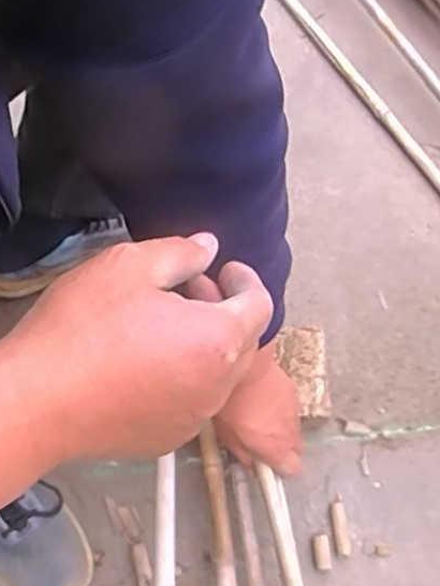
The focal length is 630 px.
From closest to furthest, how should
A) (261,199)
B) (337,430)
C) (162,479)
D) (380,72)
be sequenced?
(261,199), (162,479), (337,430), (380,72)

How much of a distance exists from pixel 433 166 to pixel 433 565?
0.54 meters

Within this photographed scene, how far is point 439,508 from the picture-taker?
0.71m

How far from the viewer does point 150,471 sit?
70.0 cm

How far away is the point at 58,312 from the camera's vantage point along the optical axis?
24.7cm

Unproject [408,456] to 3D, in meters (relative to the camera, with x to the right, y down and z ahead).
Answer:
(0.220, 0.194, 0.738)

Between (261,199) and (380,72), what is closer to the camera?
(261,199)

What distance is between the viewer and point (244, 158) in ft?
1.27

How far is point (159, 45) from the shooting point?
318mm

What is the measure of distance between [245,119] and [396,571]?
539 millimetres

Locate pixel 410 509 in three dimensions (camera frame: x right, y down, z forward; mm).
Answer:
(217, 248, 708)

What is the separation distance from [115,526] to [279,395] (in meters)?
0.25

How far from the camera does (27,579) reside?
0.60m

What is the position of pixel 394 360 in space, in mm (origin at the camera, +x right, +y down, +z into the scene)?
(215, 87, 798)

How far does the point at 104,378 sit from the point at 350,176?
2.451 feet

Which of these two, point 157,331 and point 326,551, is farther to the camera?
point 326,551

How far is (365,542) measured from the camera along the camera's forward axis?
686 millimetres

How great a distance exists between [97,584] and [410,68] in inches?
32.32

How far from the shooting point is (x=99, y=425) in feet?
0.82

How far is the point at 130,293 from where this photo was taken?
25.4cm

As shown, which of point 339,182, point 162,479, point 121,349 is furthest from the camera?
point 339,182

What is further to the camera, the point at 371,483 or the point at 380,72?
the point at 380,72

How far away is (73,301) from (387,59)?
2.891 feet
